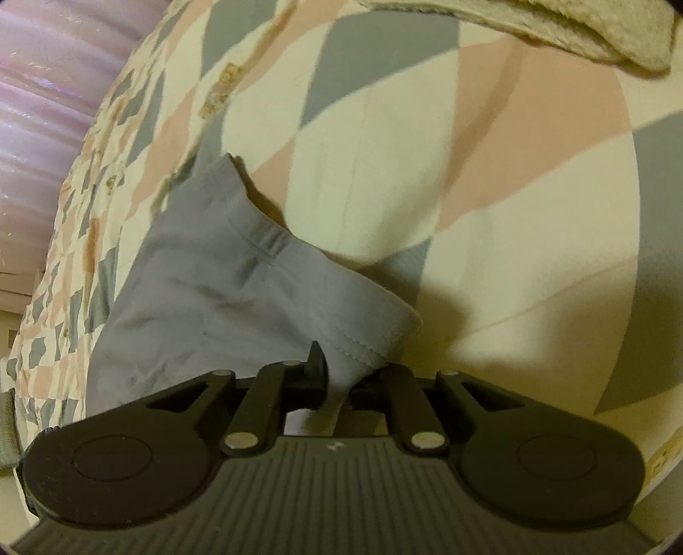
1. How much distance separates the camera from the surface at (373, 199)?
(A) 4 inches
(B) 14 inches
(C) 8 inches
C
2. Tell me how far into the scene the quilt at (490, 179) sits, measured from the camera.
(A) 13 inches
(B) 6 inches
B
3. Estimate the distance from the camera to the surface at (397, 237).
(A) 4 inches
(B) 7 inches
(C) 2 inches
B
